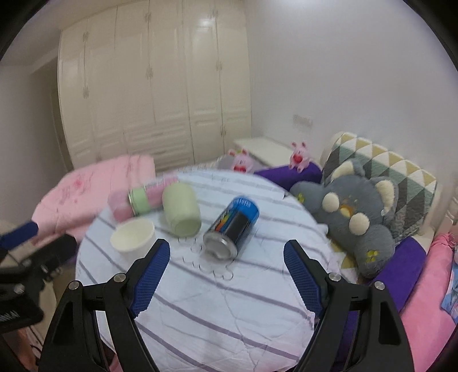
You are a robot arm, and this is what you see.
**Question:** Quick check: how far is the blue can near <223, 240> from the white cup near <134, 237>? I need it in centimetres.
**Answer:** It's about 15 centimetres.

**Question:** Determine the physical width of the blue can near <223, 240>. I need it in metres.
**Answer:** Probably around 0.06 metres.

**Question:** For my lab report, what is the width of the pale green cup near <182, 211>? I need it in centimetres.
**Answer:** Maybe 7 centimetres.

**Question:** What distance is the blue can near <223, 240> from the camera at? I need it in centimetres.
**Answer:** Approximately 26 centimetres.

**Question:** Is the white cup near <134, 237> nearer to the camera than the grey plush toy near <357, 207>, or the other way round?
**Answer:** It looks like the white cup is nearer.

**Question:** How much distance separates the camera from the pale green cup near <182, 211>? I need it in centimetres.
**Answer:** The depth is 32 centimetres.

